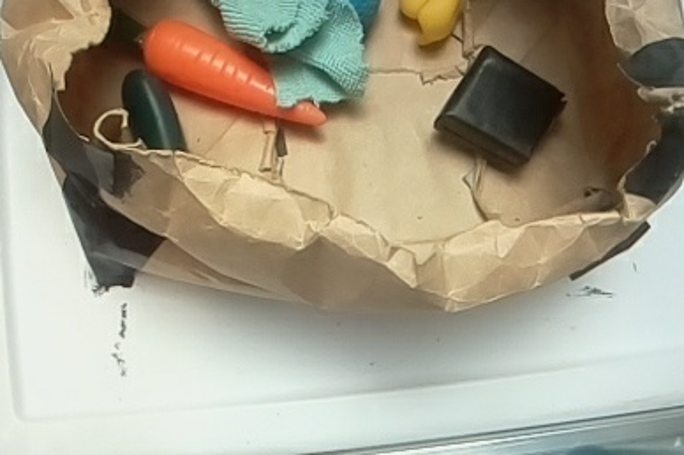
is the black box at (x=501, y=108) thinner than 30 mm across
No
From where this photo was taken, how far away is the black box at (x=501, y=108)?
The black box at (x=501, y=108) sits 27.7 cm from the camera.
